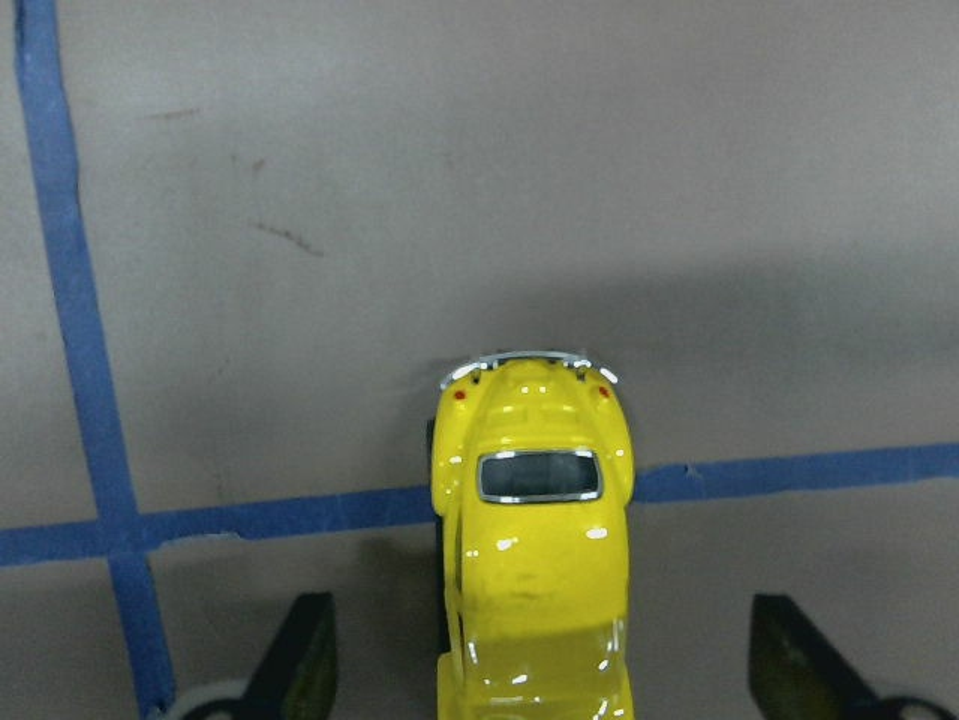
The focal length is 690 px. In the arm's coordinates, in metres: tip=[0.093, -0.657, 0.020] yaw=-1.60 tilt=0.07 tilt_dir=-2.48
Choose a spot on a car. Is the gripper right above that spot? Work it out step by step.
Car: at (531, 468)
Spot straight below the gripper: (537, 611)
Offset right in the image ≈ -0.002 m
Offset up in the image ≈ 0.036 m
Image right, in the arm's axes = (cos(yaw), sin(yaw)) = (cos(-1.60), sin(-1.60)) = (-0.029, -1.000)
Image up, in the arm's axes = (-sin(yaw), cos(yaw)) = (1.000, -0.029)
Move = offset right × image right + offset up × image up = -0.002 × (-0.029, -1.000) + 0.036 × (1.000, -0.029) = (0.036, 0.001) m
Target = tip + move = (0.093, -0.657) + (0.036, 0.001) = (0.129, -0.656) m
Length of the move = √(0.036² + 0.001²) = 0.036 m
Lined up (within 0.02 m)? 0.036 ≥ 0.02, so no
